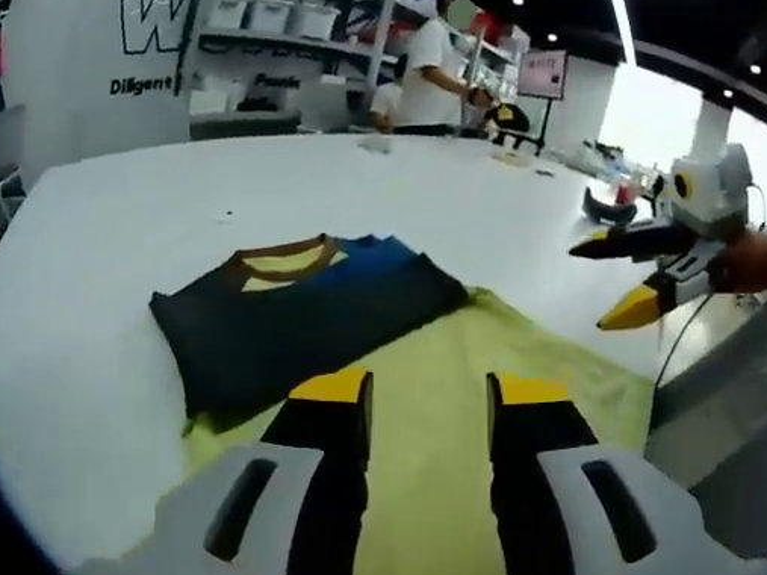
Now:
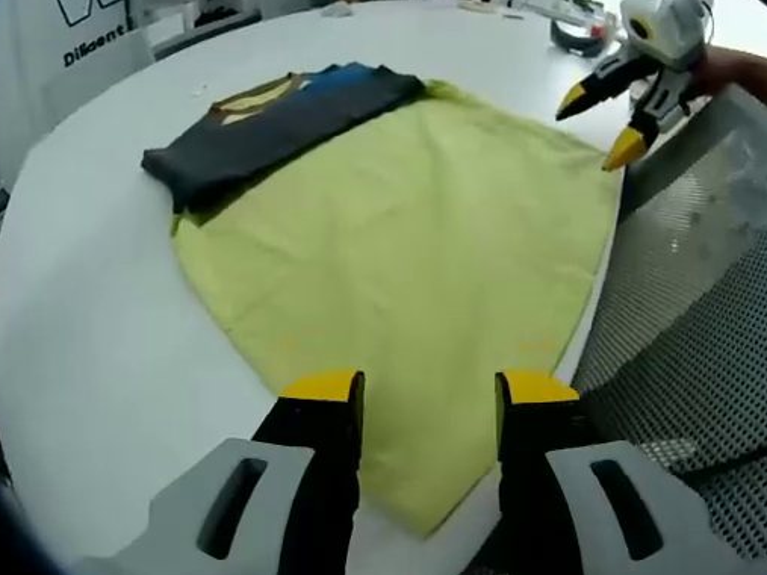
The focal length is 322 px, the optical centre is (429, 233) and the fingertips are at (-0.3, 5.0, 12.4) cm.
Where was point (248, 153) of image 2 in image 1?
[270, 355]
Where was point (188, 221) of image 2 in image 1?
[202, 428]
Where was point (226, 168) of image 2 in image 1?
[244, 370]
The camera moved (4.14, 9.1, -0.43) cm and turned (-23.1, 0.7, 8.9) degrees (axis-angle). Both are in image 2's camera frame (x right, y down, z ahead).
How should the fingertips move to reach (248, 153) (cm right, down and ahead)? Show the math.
Match in image 1: (270, 355)
Lens distortion: too large to triangulate
Depth: about 24.5 cm
Right of the camera: about -15.9 cm
Down from the camera: about -7.0 cm
From the fingertips = (right, down, depth) - fingertips = (-15.9, -7.0, 24.5) - (-0.3, 5.0, 12.4) = (-15.6, -12.0, 12.1) cm
Would the fingertips close on that exact spot? no
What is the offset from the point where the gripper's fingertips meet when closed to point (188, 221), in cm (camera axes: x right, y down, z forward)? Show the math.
Match in image 1: (202, 428)
Lens distortion: too large to triangulate
Depth: about 18.5 cm
Right of the camera: about -17.5 cm
Down from the camera: about -0.8 cm
From the fingertips = (right, down, depth) - fingertips = (-17.5, -0.8, 18.5) - (-0.3, 5.0, 12.4) = (-17.2, -5.8, 6.1) cm
Would the fingertips close on that exact spot? no
